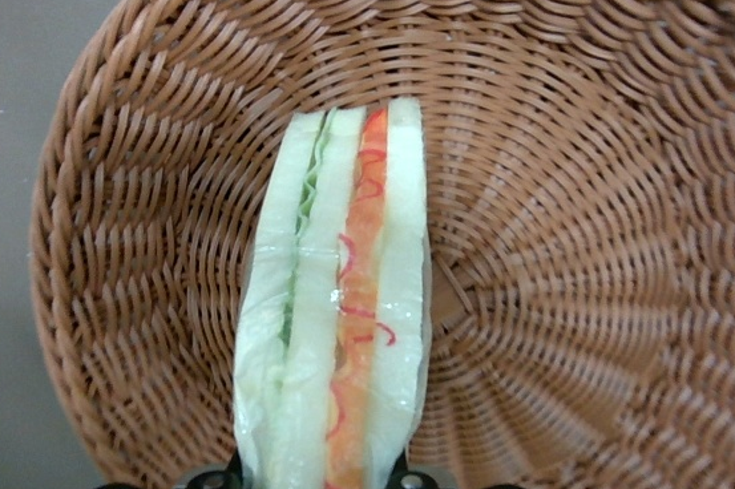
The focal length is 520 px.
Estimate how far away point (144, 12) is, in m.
0.16
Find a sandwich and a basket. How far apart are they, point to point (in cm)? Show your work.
Sandwich: at (338, 348), depth ≈ 13.4 cm
Basket: at (576, 217), depth ≈ 20.5 cm
Gap across the image ≈ 10.0 cm
Depth gap = 20.5 − 13.4 = 7.1 cm
Straight-line distance = √(gap across the image² + depth gap²) = √(10.0² + 7.1²) = 12.3 cm
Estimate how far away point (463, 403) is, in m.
0.23
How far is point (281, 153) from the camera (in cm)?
16.6
